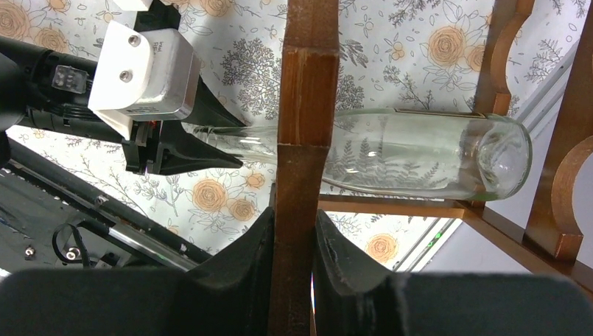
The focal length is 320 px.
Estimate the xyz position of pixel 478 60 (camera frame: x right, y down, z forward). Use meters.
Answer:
(0.195, -0.115, 0.341)

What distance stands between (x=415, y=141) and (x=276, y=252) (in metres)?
0.248

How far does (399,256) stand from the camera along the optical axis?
40.3 centimetres

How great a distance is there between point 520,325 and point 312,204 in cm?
8.3

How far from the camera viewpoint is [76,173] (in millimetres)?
354

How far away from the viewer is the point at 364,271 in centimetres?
7.5

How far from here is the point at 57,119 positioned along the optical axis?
8.53 inches

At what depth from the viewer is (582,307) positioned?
0.032m

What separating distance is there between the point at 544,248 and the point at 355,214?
0.185m

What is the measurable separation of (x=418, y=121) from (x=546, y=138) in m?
0.178

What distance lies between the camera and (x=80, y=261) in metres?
0.371

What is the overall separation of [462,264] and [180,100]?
0.395 meters

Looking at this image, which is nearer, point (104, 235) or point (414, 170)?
point (414, 170)

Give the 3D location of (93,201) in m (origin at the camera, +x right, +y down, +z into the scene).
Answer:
(-0.239, 0.039, 0.370)

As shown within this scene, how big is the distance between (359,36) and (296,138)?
0.893ft

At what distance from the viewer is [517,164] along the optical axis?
30.0cm

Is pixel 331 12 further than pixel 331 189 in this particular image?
No

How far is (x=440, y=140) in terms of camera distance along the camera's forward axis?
12.30 inches

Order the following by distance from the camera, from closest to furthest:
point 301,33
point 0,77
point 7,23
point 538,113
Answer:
1. point 301,33
2. point 0,77
3. point 7,23
4. point 538,113

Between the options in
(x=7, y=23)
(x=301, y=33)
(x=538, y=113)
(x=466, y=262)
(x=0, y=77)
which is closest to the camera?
(x=301, y=33)

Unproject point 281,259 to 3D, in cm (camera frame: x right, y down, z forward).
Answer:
(-0.6, 3.2, 11.3)

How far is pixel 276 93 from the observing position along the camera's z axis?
34.5 centimetres

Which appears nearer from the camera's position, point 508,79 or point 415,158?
point 415,158
